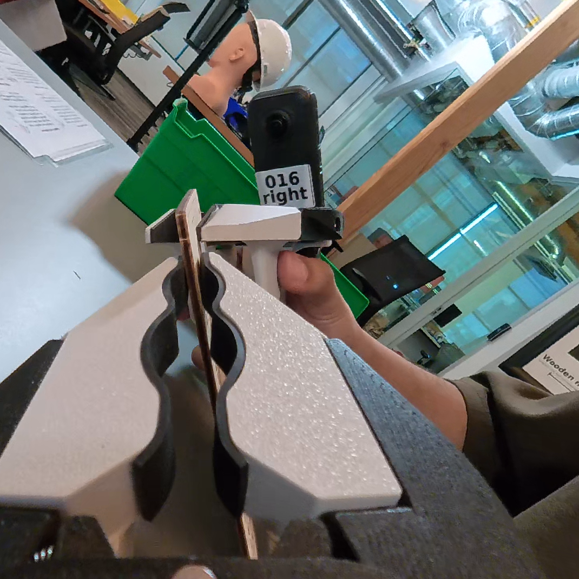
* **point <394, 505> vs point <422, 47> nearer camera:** Point <394, 505>.
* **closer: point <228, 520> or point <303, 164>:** Point <228, 520>.
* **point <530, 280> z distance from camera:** 518.2 cm.
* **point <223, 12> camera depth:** 114.9 cm.
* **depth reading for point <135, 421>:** 7.1 cm.
